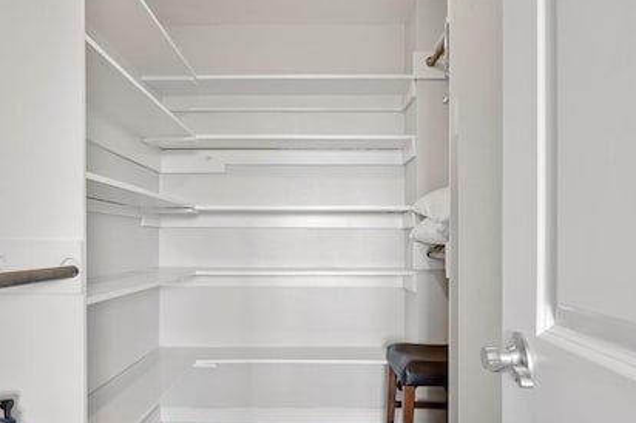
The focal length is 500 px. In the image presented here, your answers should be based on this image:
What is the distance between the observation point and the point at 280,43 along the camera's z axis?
3.10m

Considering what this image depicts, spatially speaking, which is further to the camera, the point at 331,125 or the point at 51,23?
the point at 331,125

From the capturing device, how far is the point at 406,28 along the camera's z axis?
3.06m

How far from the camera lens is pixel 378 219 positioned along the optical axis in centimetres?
305

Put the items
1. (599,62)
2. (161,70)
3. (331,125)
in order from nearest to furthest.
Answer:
(599,62), (161,70), (331,125)

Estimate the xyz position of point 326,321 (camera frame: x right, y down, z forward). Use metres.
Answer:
(0.05, 0.68, 3.03)

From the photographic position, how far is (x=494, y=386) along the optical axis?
126cm

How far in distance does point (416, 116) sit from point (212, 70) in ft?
4.17

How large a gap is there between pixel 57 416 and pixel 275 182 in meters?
1.98

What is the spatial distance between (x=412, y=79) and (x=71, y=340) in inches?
82.5

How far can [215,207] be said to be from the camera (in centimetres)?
272

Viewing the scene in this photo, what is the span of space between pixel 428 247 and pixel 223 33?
1781mm

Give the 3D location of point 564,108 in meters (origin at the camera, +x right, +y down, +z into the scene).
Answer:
(0.30, -0.12, 0.62)

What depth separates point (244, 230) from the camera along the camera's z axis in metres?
3.08

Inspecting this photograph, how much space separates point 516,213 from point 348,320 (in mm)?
2382

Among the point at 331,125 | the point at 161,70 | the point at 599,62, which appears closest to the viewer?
the point at 599,62

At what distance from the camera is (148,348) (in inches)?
111

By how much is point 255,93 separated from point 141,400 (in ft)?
6.06

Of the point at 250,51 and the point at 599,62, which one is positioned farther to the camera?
the point at 250,51

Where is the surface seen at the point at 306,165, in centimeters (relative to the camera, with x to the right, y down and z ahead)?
(-7, -28, 311)

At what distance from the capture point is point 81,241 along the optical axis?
4.54 ft

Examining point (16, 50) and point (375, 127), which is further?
point (375, 127)

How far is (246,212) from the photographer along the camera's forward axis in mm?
3012
